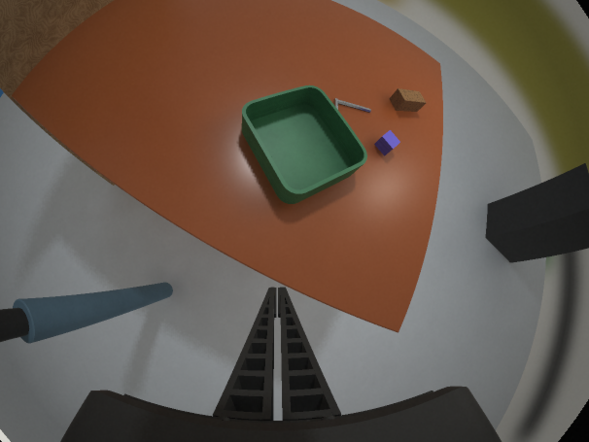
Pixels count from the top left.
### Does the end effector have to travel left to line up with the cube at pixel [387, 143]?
no

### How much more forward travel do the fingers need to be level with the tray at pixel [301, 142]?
approximately 24.5 cm

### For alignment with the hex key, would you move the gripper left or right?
right

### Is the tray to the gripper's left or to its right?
right

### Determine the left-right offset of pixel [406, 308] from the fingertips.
right by 22.7 cm

